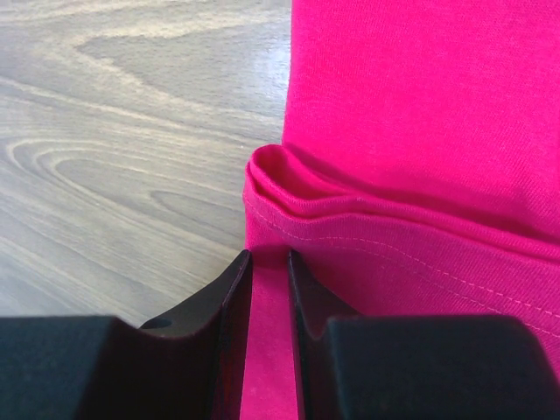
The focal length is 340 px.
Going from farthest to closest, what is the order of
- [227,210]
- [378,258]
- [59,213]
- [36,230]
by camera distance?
[36,230], [59,213], [227,210], [378,258]

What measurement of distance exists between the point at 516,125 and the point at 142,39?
15.7 cm

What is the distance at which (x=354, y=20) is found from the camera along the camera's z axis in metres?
0.106

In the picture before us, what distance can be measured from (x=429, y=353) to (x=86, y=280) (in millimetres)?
289

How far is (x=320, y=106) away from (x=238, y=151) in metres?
0.048

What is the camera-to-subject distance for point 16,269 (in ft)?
1.091

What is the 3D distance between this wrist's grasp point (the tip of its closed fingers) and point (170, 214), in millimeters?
71

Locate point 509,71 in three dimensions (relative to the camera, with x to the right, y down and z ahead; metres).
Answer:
(0.059, -0.037, 0.088)

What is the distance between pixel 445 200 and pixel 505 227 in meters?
0.017

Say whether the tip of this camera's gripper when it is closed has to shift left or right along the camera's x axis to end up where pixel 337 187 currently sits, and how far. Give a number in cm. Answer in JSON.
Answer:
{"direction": "right", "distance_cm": 2.5}

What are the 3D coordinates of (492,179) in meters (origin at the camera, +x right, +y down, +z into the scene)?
(0.059, -0.009, 0.096)

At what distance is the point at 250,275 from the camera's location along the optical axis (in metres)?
0.141

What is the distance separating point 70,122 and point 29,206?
11.0 cm

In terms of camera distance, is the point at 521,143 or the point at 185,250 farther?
the point at 185,250

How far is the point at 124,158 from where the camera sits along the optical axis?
0.635ft

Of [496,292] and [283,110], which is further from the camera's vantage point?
[283,110]

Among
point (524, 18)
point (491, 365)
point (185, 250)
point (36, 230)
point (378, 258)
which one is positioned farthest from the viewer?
point (36, 230)

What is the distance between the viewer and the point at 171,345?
5.0 cm

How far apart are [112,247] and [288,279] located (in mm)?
149

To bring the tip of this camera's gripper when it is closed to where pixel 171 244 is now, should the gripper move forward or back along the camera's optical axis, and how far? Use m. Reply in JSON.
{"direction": "forward", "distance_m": 0.048}

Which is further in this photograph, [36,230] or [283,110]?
[36,230]

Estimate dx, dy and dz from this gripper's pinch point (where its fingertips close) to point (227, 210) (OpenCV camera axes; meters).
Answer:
(-0.020, -0.020, 0.017)

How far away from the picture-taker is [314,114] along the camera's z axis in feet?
0.395

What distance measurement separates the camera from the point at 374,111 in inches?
4.29

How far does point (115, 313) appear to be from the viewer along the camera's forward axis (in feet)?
0.845

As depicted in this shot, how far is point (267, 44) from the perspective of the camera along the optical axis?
0.129 metres

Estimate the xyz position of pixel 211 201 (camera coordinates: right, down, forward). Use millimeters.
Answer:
(-35, -5, 170)
